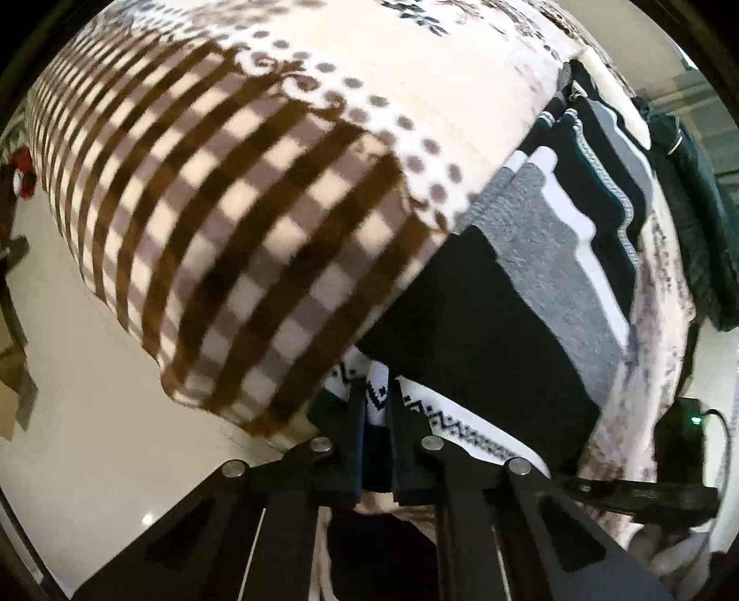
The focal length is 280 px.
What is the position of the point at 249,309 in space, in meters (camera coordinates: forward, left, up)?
(0.116, 0.053, 0.001)

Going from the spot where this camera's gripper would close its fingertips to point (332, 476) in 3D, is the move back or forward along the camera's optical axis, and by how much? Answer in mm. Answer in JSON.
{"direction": "back", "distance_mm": 65}

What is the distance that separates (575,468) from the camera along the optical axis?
0.166 meters

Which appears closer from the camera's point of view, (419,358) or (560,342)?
(419,358)

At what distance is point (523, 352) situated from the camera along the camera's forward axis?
0.473 ft

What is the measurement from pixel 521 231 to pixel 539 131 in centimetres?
11.1

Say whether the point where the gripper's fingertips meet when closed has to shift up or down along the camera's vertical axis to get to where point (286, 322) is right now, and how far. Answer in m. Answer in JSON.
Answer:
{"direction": "up", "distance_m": 0.030}

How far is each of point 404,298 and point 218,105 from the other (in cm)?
13.8

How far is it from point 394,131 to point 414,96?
0.035 meters

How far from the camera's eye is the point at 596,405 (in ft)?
0.557

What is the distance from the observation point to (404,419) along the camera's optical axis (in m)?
0.089

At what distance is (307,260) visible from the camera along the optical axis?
4.64 inches

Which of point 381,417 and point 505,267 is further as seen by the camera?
point 505,267

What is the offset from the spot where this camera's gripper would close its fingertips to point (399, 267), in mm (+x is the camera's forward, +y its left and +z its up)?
(1, -14, 56)

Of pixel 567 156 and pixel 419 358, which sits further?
pixel 567 156

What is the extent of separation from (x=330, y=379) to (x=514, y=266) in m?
0.118

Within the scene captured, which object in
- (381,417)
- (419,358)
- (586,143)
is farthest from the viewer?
(586,143)

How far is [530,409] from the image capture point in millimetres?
144

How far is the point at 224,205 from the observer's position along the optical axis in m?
0.105

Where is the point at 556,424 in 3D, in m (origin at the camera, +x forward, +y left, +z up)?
(0.152, -0.126, -0.076)

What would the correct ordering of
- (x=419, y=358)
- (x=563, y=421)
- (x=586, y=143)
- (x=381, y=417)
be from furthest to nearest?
(x=586, y=143) → (x=563, y=421) → (x=419, y=358) → (x=381, y=417)

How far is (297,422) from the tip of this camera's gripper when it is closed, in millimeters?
42

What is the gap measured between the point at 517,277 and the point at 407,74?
141 mm

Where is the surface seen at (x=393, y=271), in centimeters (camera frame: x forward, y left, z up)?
(13.1, -1.1, 1.9)

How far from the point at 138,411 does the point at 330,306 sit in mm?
650

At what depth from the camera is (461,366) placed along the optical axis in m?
0.133

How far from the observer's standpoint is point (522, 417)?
14.2 cm
